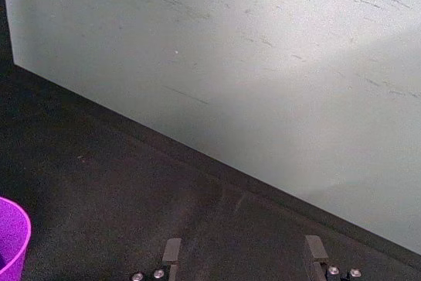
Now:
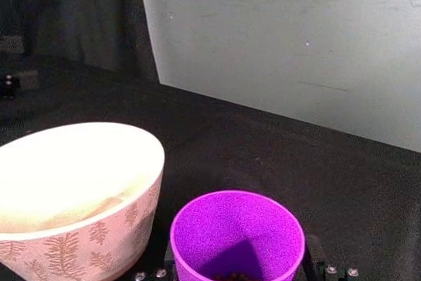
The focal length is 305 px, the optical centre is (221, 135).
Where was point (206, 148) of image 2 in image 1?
[25, 138]
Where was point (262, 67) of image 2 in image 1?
[130, 64]
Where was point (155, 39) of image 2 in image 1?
[15, 3]
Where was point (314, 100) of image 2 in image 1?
[176, 106]
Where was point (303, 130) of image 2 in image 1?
[139, 134]
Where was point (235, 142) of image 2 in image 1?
[62, 136]
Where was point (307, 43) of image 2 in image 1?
[176, 51]
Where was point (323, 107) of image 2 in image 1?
[182, 115]
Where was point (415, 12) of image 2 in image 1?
[264, 48]
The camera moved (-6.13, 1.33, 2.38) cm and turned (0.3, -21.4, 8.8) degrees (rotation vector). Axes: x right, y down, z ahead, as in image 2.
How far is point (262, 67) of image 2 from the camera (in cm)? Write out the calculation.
Same point in image 1: (130, 64)
Lens distortion: small
Without the rotation = (130, 64) rotated by (-0.3, 21.4, -8.8) degrees = (237, 74)
Shift in x = 237 - 262 = -25 px
Pixels from centre = 237 - 221 = 16 px
Depth = (focal length × move right - pixels from centre × move ahead) / shift = (305 × (-6.13) - 16 × 2.38) / (-25) = (-1869.65 - 38.08) / (-25) = -1907.73 / (-25) = 76.3 cm
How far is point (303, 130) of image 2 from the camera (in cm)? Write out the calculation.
Same point in image 1: (139, 134)
Lens distortion: small
Without the rotation = (139, 134) rotated by (-0.3, 21.4, -8.8) degrees = (255, 139)
Shift in x = 255 - 303 = -48 px
Pixels from centre = 255 - 221 = 34 px
Depth = (focal length × move right - pixels from centre × move ahead) / shift = (305 × (-6.13) - 34 × 2.38) / (-48) = (-1869.65 - 80.92) / (-48) = -1950.57 / (-48) = 40.6 cm
